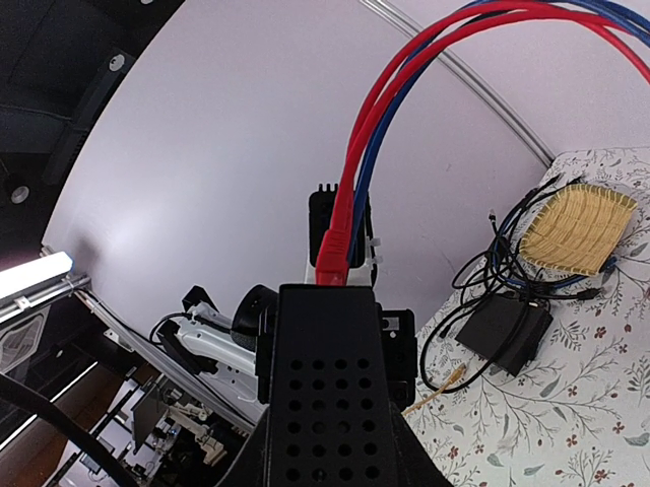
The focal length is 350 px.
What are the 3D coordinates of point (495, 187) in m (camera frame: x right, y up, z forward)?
(0.393, 0.128, 0.738)

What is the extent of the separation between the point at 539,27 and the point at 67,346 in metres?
5.54

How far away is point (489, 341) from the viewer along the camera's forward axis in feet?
1.54

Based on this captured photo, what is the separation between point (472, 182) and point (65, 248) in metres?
1.07

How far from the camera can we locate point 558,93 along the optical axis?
50.4 centimetres

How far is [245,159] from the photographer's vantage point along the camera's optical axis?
0.73 m

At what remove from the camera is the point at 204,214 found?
2.481ft

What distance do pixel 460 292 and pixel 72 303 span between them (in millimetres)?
4467

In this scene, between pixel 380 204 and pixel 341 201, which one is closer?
pixel 341 201

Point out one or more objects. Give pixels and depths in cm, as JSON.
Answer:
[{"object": "woven mat", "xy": [579, 228], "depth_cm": 45.4}]

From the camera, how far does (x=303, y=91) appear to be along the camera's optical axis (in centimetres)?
70.7

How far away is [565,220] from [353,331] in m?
0.57

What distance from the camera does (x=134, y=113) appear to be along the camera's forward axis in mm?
709

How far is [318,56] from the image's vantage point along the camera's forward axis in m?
0.69

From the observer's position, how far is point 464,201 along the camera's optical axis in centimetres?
74.5

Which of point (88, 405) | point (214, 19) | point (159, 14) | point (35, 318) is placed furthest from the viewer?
point (88, 405)

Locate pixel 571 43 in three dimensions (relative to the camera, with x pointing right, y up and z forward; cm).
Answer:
(36.9, 30.0, 37.1)

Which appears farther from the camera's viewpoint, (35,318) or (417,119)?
(35,318)
